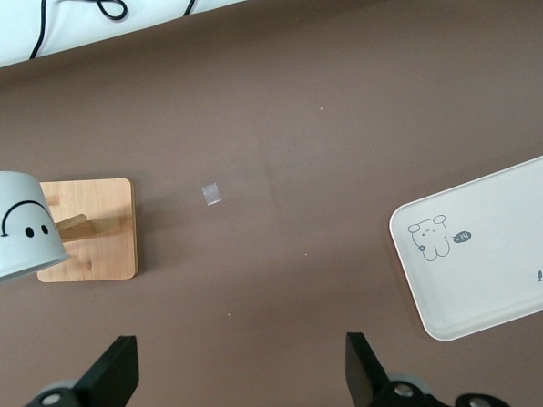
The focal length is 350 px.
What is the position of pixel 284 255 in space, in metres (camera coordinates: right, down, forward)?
(0.020, 0.081, 0.552)

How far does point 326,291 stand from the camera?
549mm

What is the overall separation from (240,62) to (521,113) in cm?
44.1

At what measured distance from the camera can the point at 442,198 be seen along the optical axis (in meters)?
0.544

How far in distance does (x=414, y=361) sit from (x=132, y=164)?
0.540m

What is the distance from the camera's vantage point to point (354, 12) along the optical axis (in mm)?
557

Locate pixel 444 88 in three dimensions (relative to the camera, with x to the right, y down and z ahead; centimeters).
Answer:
(26.7, -17.8, 55.0)

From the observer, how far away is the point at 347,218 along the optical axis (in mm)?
550

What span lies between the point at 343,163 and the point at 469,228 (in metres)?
0.217

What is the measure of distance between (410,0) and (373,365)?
0.601 m

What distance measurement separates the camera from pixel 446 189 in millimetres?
546

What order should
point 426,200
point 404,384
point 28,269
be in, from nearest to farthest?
point 404,384, point 28,269, point 426,200

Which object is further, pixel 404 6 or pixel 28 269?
pixel 404 6

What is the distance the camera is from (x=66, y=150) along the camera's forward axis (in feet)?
1.860

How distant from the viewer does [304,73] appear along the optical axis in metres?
0.558

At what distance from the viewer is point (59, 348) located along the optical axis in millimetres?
559

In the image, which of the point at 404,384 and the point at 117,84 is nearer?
the point at 404,384

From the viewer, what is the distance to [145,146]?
56.3cm

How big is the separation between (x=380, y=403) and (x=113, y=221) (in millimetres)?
535

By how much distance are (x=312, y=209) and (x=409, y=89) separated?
9.44 inches

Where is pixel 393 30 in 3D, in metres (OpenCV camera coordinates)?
(0.190, -0.270, 0.555)

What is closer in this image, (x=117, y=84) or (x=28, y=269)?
(x=28, y=269)

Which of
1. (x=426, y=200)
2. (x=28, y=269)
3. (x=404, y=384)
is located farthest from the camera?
(x=426, y=200)
